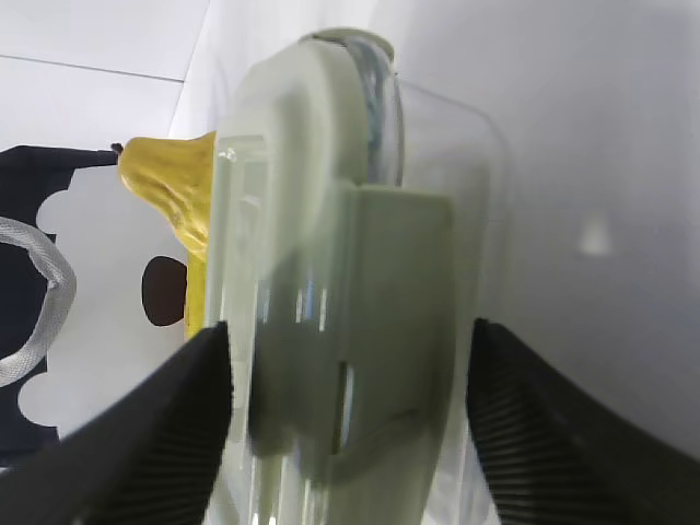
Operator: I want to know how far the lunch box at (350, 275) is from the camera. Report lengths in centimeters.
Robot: 9.5 centimetres
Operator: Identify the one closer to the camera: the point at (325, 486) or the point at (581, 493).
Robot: The point at (581, 493)
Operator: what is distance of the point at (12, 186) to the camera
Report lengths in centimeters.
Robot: 42.6 centimetres
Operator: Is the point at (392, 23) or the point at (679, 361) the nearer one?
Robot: The point at (679, 361)
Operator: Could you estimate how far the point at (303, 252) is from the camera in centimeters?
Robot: 10.2 centimetres
